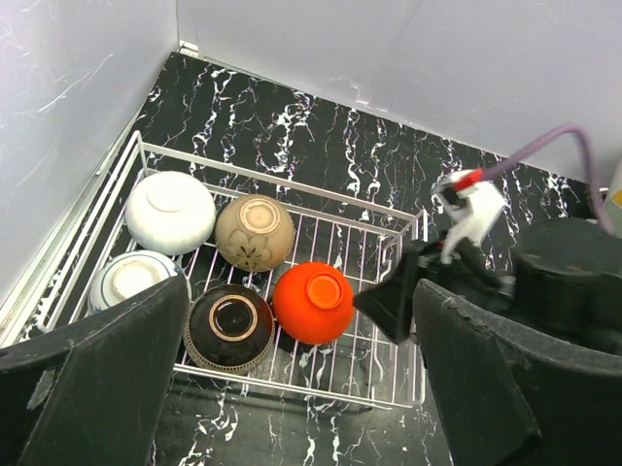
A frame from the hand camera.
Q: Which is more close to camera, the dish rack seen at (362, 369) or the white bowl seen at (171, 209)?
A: white bowl
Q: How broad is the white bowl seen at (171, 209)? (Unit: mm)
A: 110
